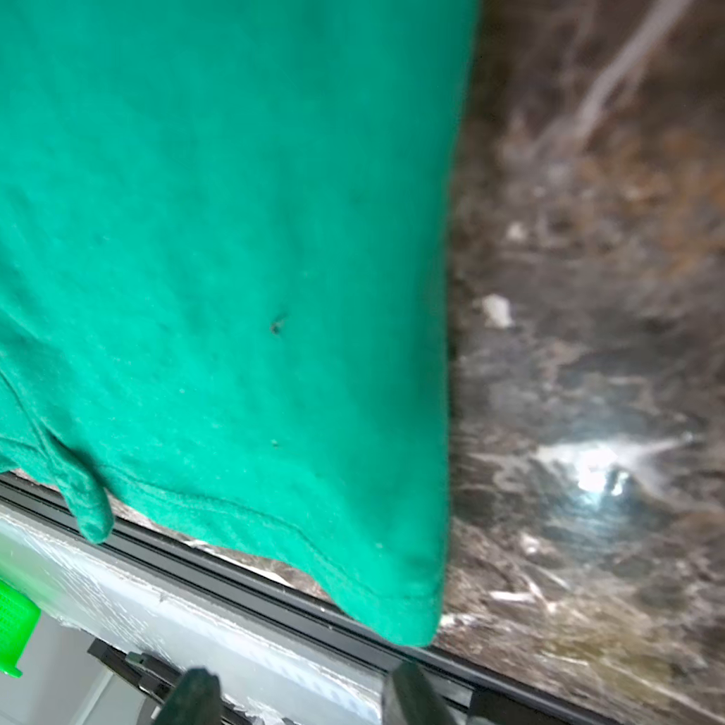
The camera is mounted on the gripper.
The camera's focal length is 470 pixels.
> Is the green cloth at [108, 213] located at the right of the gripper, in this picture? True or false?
False.
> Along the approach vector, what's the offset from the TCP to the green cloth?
1.7 centimetres.
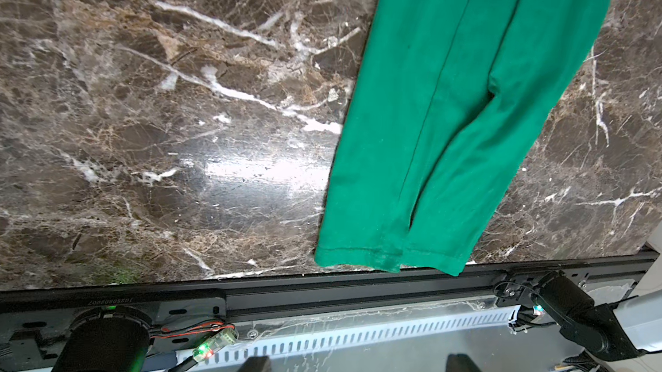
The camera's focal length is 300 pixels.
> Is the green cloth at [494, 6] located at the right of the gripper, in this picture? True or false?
True.
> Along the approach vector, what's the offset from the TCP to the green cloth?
25.3 centimetres.
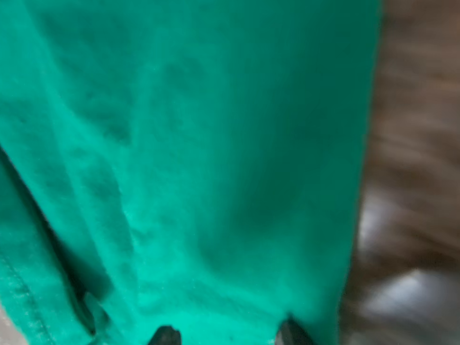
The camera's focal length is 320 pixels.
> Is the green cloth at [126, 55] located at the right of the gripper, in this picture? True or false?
False.
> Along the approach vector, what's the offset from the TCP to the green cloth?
1.9 centimetres.
